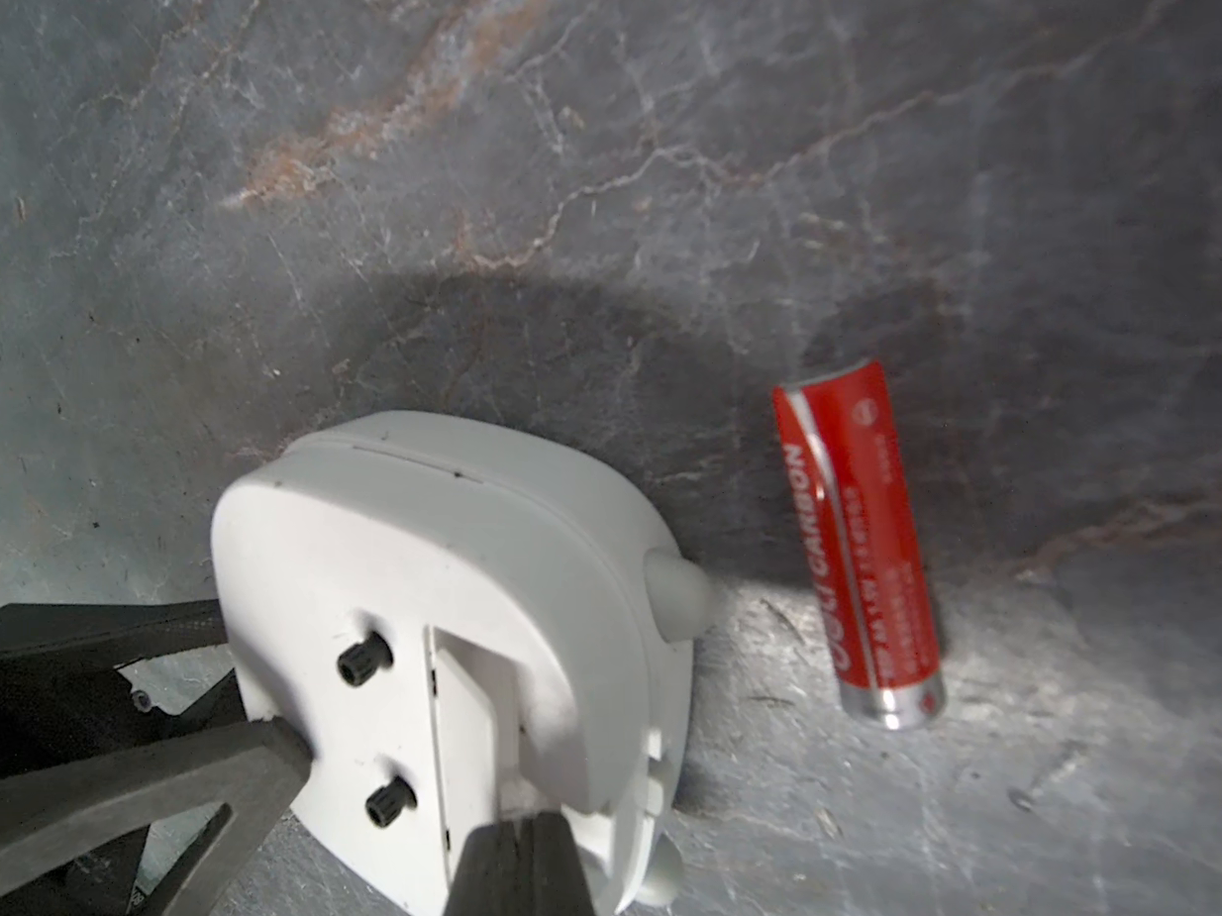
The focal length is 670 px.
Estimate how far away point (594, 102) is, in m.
0.099
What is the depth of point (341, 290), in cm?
14.2
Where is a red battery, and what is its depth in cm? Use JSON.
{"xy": [837, 411], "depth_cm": 8.3}
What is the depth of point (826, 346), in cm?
9.3
